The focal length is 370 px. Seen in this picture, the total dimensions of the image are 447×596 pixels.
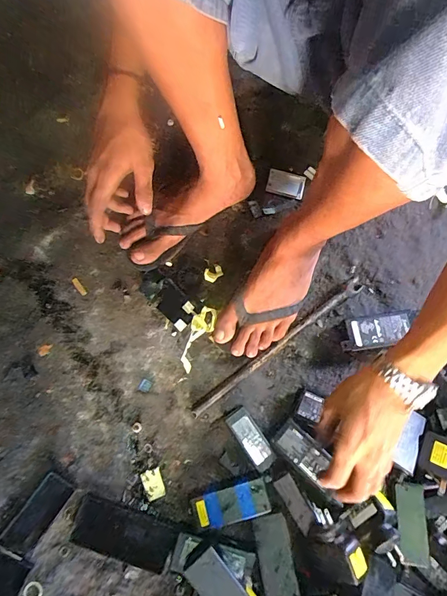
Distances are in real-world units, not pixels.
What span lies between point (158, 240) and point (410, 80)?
1.460ft

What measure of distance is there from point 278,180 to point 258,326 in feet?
0.879

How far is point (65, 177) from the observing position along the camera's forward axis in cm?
65.6

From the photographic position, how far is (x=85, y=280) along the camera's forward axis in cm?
59.8

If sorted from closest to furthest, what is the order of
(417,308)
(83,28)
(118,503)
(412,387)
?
1. (412,387)
2. (118,503)
3. (417,308)
4. (83,28)

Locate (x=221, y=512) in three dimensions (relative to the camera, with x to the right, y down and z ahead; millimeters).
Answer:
(-3, 281, 490)

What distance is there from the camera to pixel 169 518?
1.679ft

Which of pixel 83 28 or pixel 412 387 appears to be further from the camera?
pixel 83 28

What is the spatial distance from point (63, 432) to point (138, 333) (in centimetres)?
17.4

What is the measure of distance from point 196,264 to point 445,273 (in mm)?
351

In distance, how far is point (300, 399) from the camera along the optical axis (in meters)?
0.537

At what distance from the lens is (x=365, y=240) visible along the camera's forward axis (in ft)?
2.071

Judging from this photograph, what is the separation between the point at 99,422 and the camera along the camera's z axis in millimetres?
538

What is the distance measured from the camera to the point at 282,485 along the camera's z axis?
49.7 centimetres

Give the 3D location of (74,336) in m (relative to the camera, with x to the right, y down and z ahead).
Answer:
(-0.227, 0.059, 0.568)

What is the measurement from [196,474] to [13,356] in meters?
0.322

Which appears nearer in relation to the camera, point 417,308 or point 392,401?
point 392,401

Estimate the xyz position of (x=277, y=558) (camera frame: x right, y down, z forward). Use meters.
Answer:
(0.068, 0.328, 0.473)

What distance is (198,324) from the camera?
575 mm

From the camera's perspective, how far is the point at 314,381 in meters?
0.565

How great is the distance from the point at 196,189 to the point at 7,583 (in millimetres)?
580

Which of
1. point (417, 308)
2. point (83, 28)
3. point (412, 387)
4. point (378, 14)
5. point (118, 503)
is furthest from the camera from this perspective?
point (83, 28)

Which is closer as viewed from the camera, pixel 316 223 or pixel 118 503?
pixel 316 223
